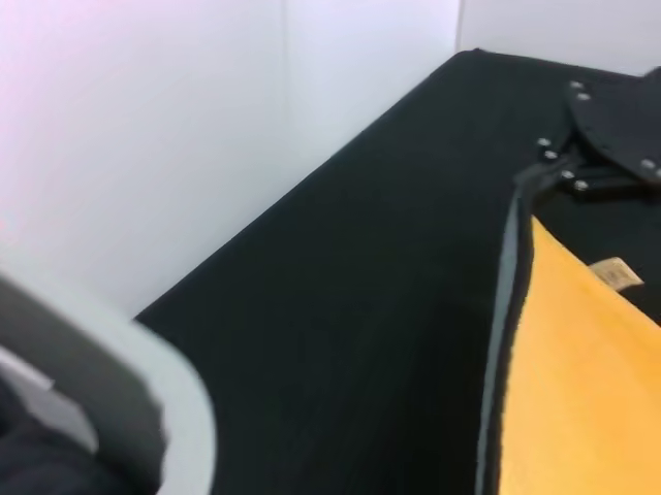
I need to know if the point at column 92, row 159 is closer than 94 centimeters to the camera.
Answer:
yes
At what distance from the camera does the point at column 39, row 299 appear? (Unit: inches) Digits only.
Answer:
6.7
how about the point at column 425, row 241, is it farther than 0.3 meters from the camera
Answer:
yes
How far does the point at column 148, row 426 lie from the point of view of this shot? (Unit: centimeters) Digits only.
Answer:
15.5
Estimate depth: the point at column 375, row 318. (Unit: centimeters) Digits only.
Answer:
43.8
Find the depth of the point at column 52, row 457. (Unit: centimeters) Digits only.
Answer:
16.4
